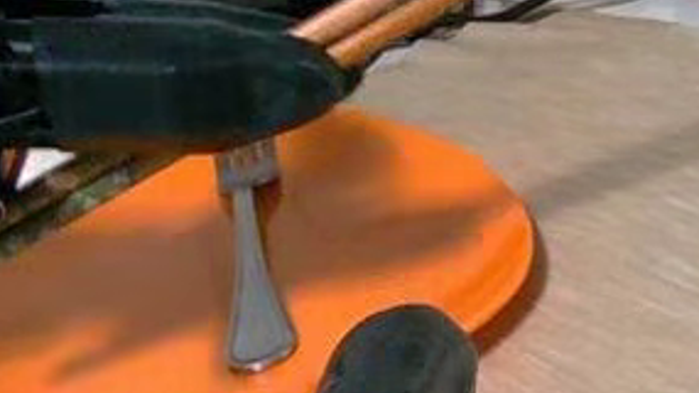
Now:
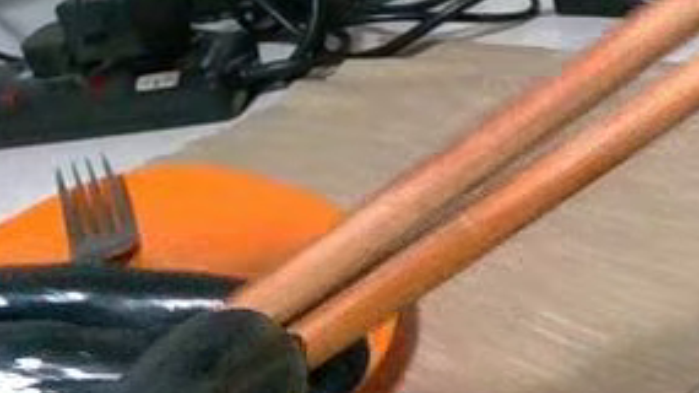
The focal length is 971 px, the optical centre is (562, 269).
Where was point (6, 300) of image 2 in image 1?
moved
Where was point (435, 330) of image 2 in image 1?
[564, 269]
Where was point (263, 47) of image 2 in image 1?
hidden
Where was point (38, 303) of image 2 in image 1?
moved
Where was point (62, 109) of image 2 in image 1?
hidden
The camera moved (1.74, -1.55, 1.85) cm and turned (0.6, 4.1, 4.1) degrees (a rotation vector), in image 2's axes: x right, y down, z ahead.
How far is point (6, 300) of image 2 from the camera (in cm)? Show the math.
Match in image 1: it moved, so can't triangulate
Estimated depth ≈ 12.1 cm
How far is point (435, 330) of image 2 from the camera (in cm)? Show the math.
Match in image 1: (564, 269)
Lens distortion: small
With the camera's turn undone = (564, 269) rotated by (-0.6, -4.1, -4.1) degrees = (495, 282)
Parallax in x = 495 − 435 = 60 px
Pixels from centre = 495 − 562 = -67 px
Depth = (focal length × move right − pixels from centre × move ahead) ÷ parallax = (971 × 1.74 − (-67) × 1.85) ÷ 60 = (1689.54 − (-123.95)) ÷ 60 = 1813.49 ÷ 60 = 30.2 cm
